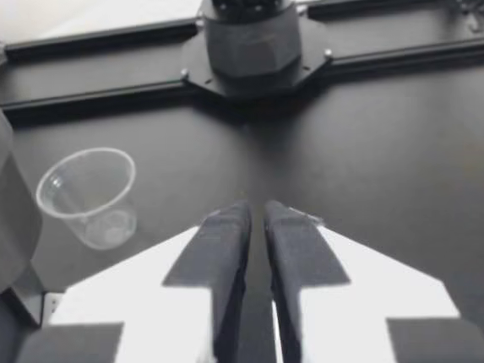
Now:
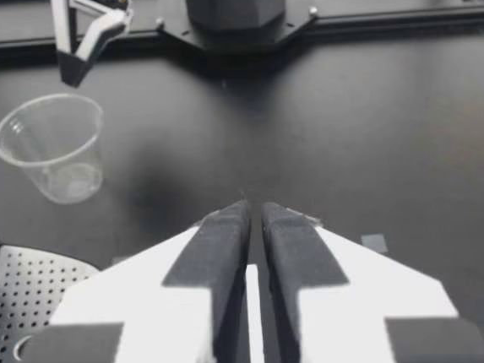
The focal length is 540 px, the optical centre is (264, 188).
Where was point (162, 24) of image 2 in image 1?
[187, 75]
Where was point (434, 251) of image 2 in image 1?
[453, 281]
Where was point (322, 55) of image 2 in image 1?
[339, 94]
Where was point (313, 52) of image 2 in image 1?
[331, 92]
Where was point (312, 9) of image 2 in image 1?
[327, 51]
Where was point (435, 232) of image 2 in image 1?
[453, 261]
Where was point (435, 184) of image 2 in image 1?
[452, 214]
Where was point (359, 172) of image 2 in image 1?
[377, 206]
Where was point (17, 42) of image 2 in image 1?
[55, 100]
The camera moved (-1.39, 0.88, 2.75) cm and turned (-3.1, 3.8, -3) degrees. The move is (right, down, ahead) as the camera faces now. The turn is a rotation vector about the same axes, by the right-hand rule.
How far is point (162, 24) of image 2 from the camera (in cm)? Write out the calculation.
Same point in image 1: (187, 75)
Lens distortion: small
With the camera's turn undone = (187, 75) rotated by (3.1, -3.8, 3) degrees = (156, 38)
Shift in y = 38 - 24 = 14 px
Pixels from centre = 38 - 188 = -150 px
Depth = (focal length * move down - pixels from centre * move ahead) / shift = (540 * 0.88 - (-150) * 2.75) / 14 = (475.2 - (-412.5)) / 14 = 887.7 / 14 = 63.4 cm
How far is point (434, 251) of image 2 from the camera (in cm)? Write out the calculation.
Same point in image 1: (453, 281)
Lens distortion: small
With the camera's turn undone = (453, 281) rotated by (3.1, -3.8, 3) degrees = (408, 258)
Shift in x = 408 - 434 = -26 px
Pixels from centre = 408 - 264 = 144 px
Depth = (focal length * move right - pixels from centre * move ahead) / shift = (540 * (-1.39) - 144 * 2.75) / (-26) = (-750.6 - 396) / (-26) = -1146.6 / (-26) = 44.1 cm
